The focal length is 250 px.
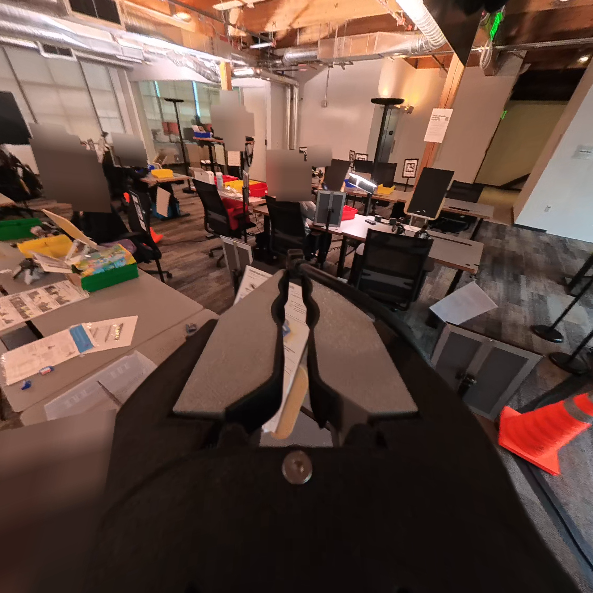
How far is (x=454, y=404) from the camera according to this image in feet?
0.22

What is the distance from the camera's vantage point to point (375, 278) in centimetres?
207.6

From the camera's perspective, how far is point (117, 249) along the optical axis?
152.3cm

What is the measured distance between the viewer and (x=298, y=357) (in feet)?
2.31

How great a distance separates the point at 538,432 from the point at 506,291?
7.623ft

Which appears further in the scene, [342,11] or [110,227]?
[342,11]

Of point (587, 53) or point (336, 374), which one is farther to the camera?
point (587, 53)

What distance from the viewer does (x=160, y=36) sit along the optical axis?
13.321 ft

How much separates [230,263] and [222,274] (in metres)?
1.93

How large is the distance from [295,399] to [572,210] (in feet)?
23.09

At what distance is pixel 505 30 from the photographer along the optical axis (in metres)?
4.56

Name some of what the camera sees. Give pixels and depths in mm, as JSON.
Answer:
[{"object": "black USB plug", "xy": [292, 258], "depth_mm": 135}, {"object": "green bin", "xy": [109, 276], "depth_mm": 1434}, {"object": "orange cone", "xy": [539, 430], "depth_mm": 1418}]

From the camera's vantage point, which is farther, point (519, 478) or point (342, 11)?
point (342, 11)

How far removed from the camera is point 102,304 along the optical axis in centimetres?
132.4

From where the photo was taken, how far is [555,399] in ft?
6.15

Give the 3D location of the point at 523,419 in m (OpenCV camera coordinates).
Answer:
(1.386, 0.750, 1.520)

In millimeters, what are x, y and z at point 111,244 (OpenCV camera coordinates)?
(-1637, -459, 2196)

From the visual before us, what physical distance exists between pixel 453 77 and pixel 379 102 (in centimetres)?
157.4
